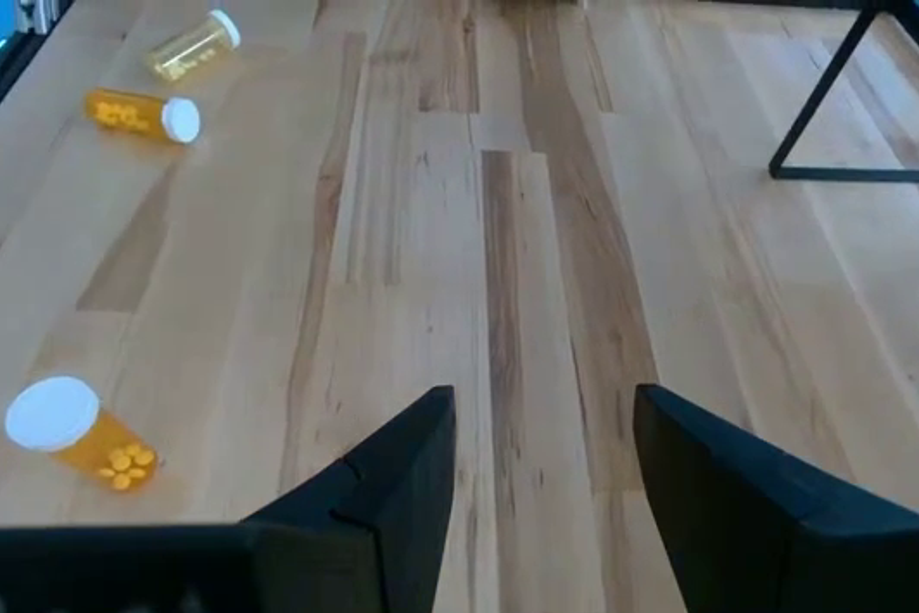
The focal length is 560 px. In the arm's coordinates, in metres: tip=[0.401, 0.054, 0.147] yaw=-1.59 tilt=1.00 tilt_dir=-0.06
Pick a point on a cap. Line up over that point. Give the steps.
Cap: at (54, 406)
Going straight down, the gripper lands at: (502, 577)
Gap right in the image ≈ -0.161 m
Gap up in the image ≈ 0.038 m
Image right, in the arm's axes = (cos(yaw), sin(yaw)) = (cos(-1.59), sin(-1.59)) = (-0.019, -1.000)
Image up, in the arm's axes = (-sin(yaw), cos(yaw)) = (1.000, -0.019)
Move = gap right * image right + gap up * image up = -0.161 * (-0.019, -1.000) + 0.038 * (1.000, -0.019) = (0.041, 0.160) m
New position = tip + move = (0.401, 0.054) + (0.041, 0.160) = (0.442, 0.214) m
Distance to move = sqrt(0.041^2 + 0.160^2) = 0.165 m
Already lined up (within 0.02 m)? 0.165 >= 0.02, so no
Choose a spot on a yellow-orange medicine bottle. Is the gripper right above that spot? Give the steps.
Yellow-orange medicine bottle: at (158, 118)
Going straight down, the gripper lands at: (502, 577)
Gap right in the image ≈ -0.218 m
Gap up in the image ≈ 0.251 m
Image right, in the arm's axes = (cos(yaw), sin(yaw)) = (cos(-1.59), sin(-1.59)) = (-0.019, -1.000)
Image up, in the arm's axes = (-sin(yaw), cos(yaw)) = (1.000, -0.019)
Move = gap right * image right + gap up * image up = -0.218 * (-0.019, -1.000) + 0.251 * (1.000, -0.019) = (0.255, 0.213) m
New position = tip + move = (0.401, 0.054) + (0.255, 0.213) = (0.656, 0.267) m
Distance to move = sqrt(0.255^2 + 0.213^2) = 0.332 m
Lined up (within 0.02 m)? 0.332 >= 0.02, so no
